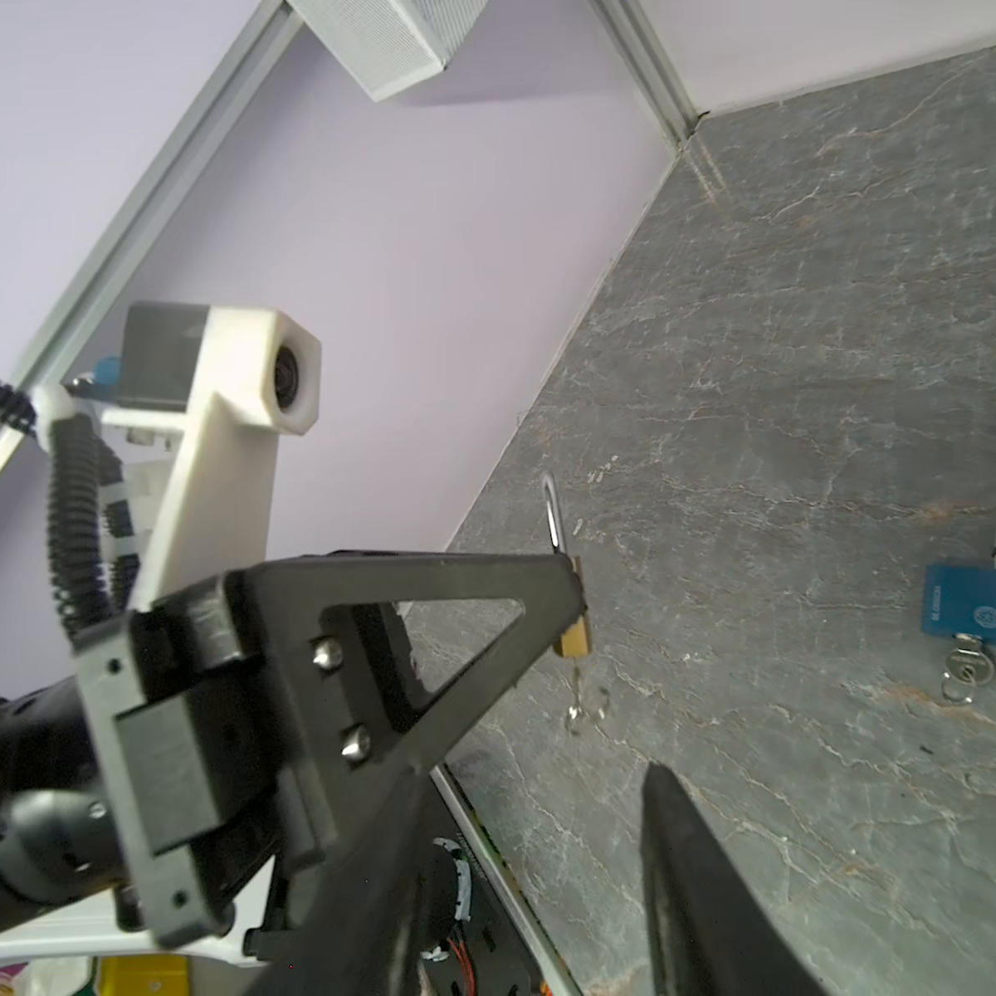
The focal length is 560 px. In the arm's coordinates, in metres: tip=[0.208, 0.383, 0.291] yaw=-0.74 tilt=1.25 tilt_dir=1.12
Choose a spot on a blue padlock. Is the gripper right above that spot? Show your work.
Blue padlock: pixel (971, 596)
Spot straight below the gripper: (921, 895)
Error right in the picture ≈ 0.072 m
Error up in the picture ≈ 0.114 m
Picture right, in the arm's axes = (cos(yaw), sin(yaw)) = (cos(-0.74), sin(-0.74)) = (0.738, -0.674)
Picture up, in the arm's axes = (-sin(yaw), cos(yaw)) = (0.674, 0.738)
Move = error right × picture right + error up × picture up = 0.072 × (0.738, -0.674) + 0.114 × (0.674, 0.738) = (0.130, 0.036) m
Goal = tip + move = (0.208, 0.383) + (0.130, 0.036) = (0.338, 0.419) m
Distance to move = √(0.130² + 0.036²) = 0.135 m
Lined up (within 0.02 m)? 0.135 ≥ 0.02, so no
